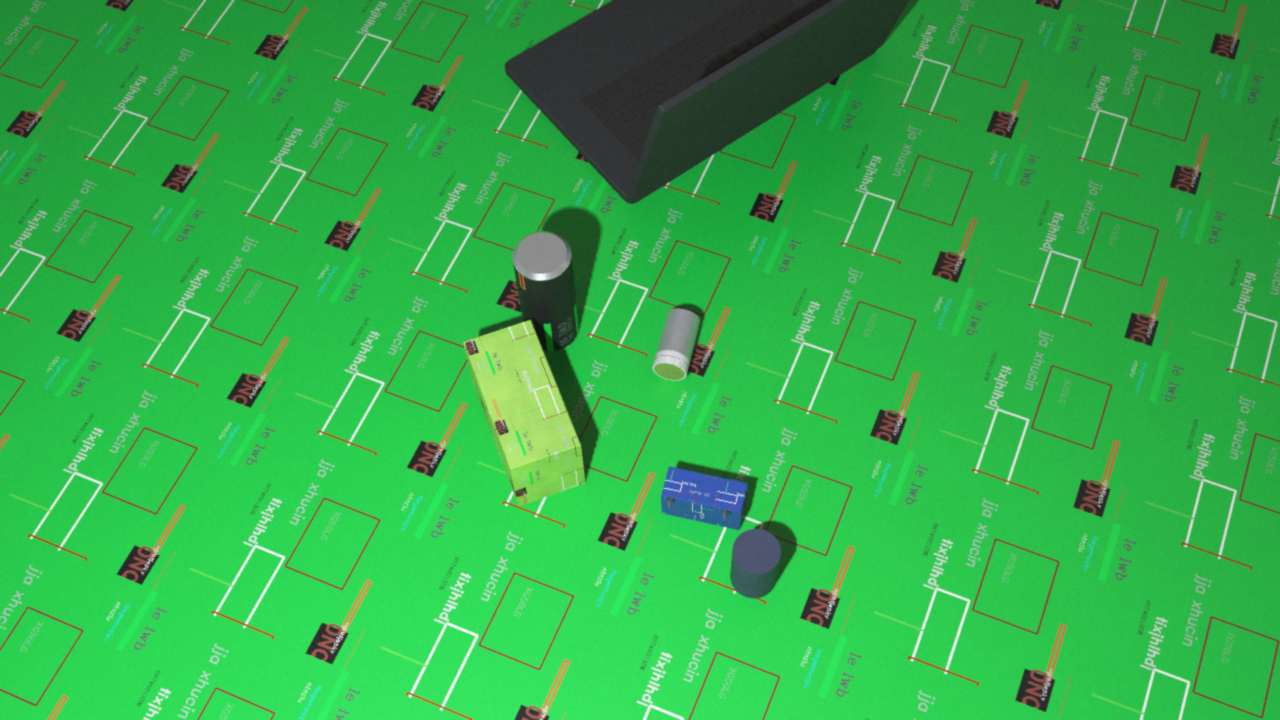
- Distance of the box near (x=704, y=498) from the lens? Roughly is fine.
- 4 feet
- Tell me the distance from the viewpoint to the battery near (x=676, y=344).
(A) 5 feet
(B) 1 foot
(C) 2 feet
(D) 3 feet
- A
- Is it the case that point (x=564, y=98) is closer to the camera than the cylinder near (x=755, y=563)?
(A) Yes
(B) No
- B
- Depth reading at the laptop near (x=671, y=51)?
(A) 9 feet
(B) 5 feet
- B
- the depth at point (x=194, y=353)?
(A) 5 feet
(B) 3 feet
- A
- Where along the depth axis is point (x=554, y=667), counting from the camera? Roughly is fine.
- 4 feet
